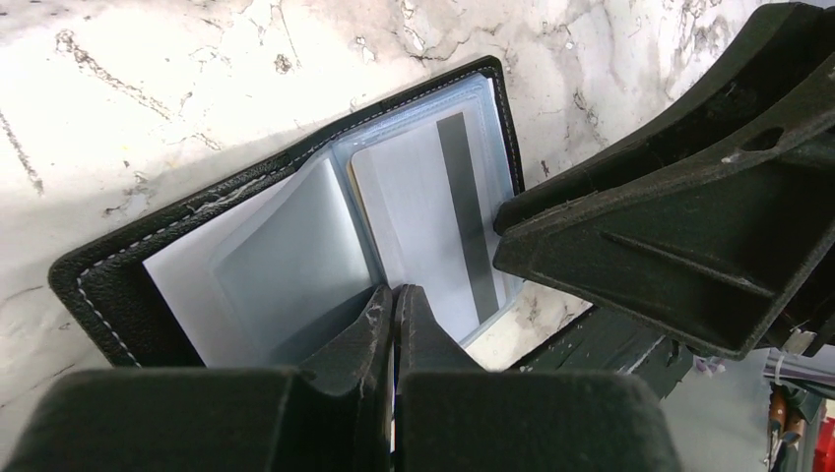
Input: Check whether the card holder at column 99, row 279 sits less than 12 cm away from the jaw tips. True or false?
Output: true
